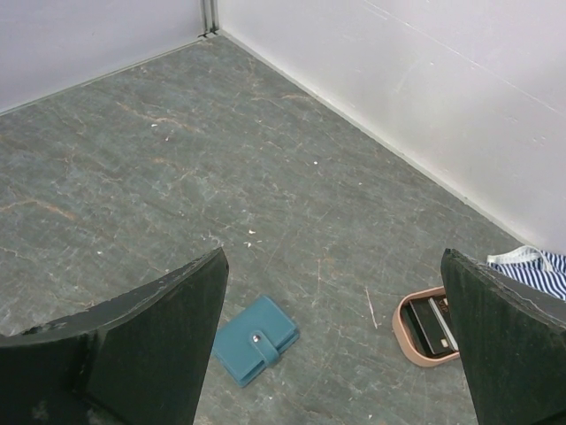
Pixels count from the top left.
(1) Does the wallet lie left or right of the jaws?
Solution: left
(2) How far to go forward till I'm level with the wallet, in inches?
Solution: 4.7 inches
